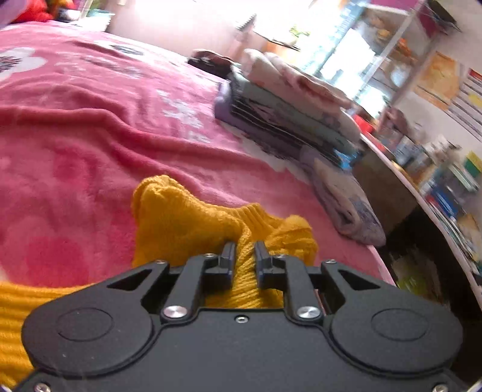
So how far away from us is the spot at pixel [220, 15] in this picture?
Looks like 235.0 cm.

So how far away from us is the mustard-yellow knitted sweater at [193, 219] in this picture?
Looks like 12.1 cm.

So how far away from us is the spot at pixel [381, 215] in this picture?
Looks like 82.5 cm.

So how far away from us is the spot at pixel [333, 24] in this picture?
Looks like 151.5 cm.

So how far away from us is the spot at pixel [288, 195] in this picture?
Looks like 32.1 cm.

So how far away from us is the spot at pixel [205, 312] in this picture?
Looks like 6.2 cm.

